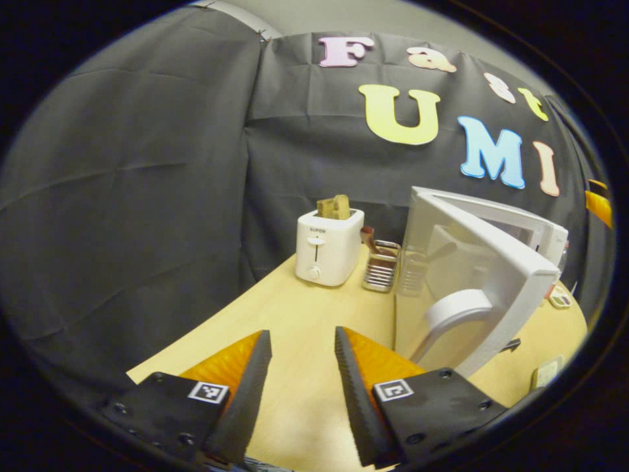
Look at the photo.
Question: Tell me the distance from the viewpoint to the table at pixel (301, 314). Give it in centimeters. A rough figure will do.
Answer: about 40cm

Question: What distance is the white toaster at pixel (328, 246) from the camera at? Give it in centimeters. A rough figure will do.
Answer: about 47cm

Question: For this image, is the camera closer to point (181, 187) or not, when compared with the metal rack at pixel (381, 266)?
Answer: nope

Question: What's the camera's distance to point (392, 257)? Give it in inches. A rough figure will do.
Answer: about 19in

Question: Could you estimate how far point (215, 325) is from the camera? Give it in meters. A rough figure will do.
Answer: about 0.33m

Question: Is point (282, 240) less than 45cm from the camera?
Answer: nope

